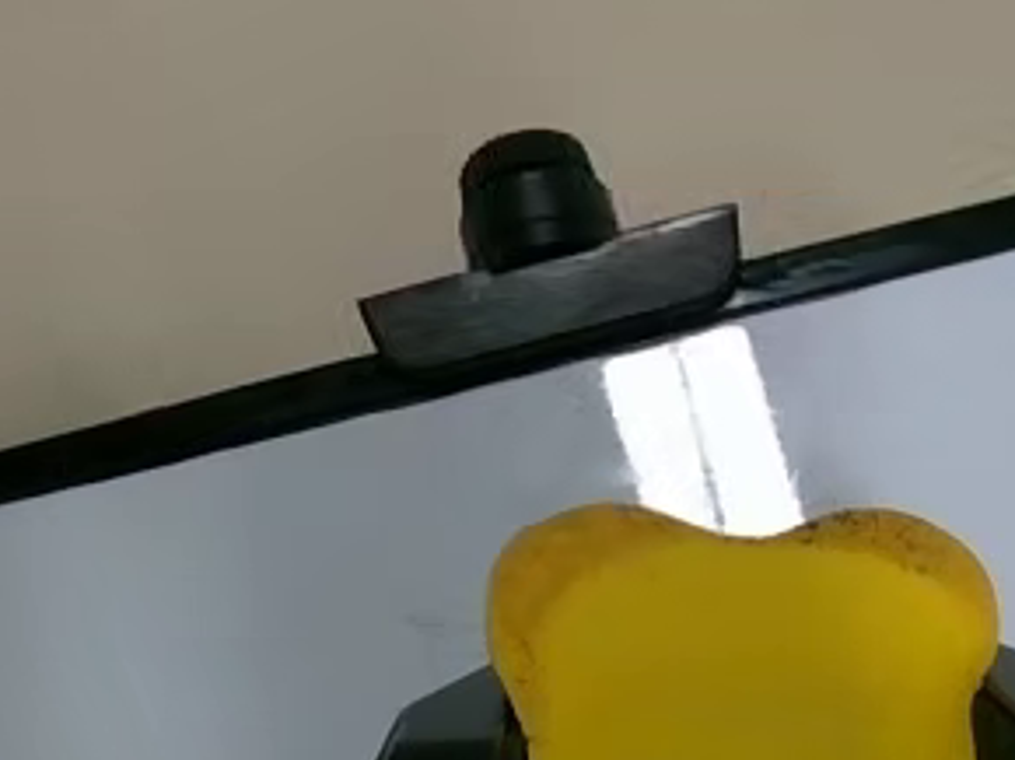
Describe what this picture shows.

A worn yellow gripper tip is in front of a shiny pale grey surface with a black edge, where a black knob-like piece sits on a dark bracket against a beige background.

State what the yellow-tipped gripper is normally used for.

Grasping and holding objects

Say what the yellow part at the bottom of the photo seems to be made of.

Rubber or soft plastic

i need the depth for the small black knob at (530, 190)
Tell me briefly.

Roughly 113mm.

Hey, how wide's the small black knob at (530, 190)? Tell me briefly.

Maybe 12mm.

